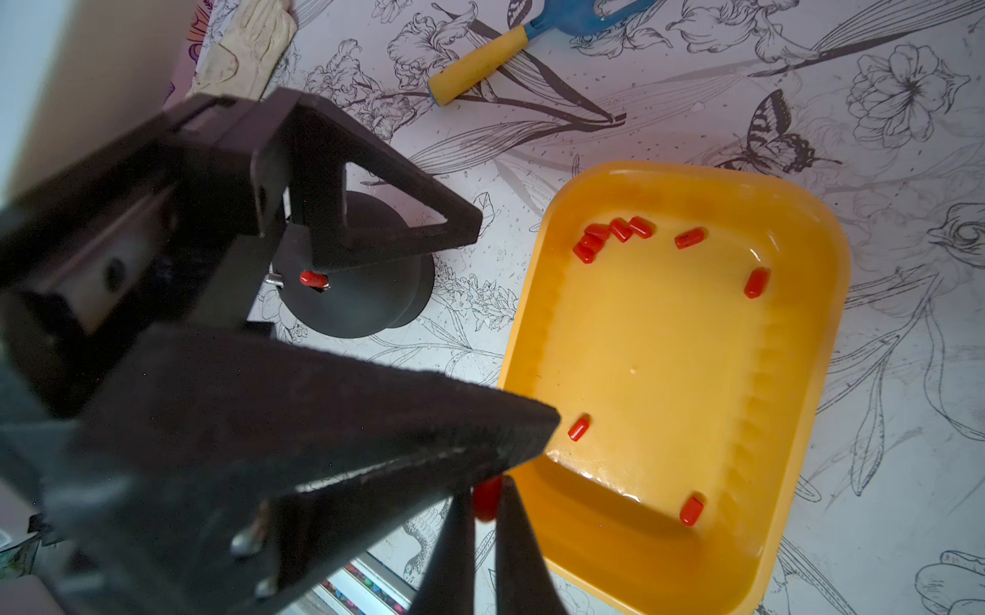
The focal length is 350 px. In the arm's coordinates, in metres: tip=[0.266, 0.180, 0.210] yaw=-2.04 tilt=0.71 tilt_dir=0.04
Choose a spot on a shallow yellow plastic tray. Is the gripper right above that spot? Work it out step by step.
Shallow yellow plastic tray: pixel (692, 368)
Spot straight below the gripper: (581, 406)
Offset right in the picture ≈ 0.080 m
Offset up in the picture ≈ 0.030 m
Picture right, in the arm's axes = (cos(yaw), sin(yaw)) = (cos(-2.04), sin(-2.04)) = (-0.452, -0.892)
Picture up, in the arm's axes = (-sin(yaw), cos(yaw)) = (0.892, -0.452)
Move = offset right × picture right + offset up × picture up = 0.080 × (-0.452, -0.892) + 0.030 × (0.892, -0.452) = (-0.009, -0.085) m
Goal = tip + move = (0.266, 0.180) + (-0.009, -0.085) = (0.257, 0.095) m
Length of the move = √((-0.009)² + (-0.085)²) = 0.085 m
Lined up (within 0.02 m)? 0.085 ≥ 0.02, so no
